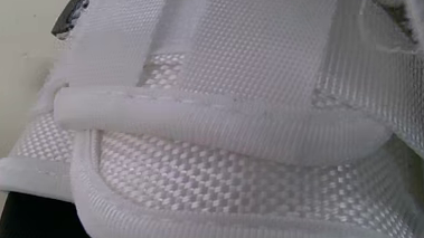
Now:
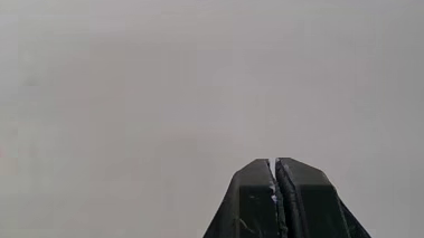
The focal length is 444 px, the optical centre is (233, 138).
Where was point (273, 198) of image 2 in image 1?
on the gripper
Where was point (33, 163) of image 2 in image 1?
out of view
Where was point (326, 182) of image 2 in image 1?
on the gripper
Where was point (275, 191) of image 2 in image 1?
on the gripper
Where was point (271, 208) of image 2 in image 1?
on the gripper
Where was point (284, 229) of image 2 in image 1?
on the gripper
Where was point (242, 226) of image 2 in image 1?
on the gripper
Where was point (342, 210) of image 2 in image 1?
on the gripper
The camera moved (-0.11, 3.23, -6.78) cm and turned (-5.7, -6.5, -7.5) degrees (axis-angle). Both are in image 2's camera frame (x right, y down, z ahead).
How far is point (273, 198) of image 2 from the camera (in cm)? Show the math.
Same point in image 1: it moves with the camera, so can't triangulate
Estimated depth ≈ 7.3 cm
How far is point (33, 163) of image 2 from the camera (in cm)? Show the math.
Same point in image 1: out of view, so can't triangulate
Estimated depth ≈ 14.9 cm
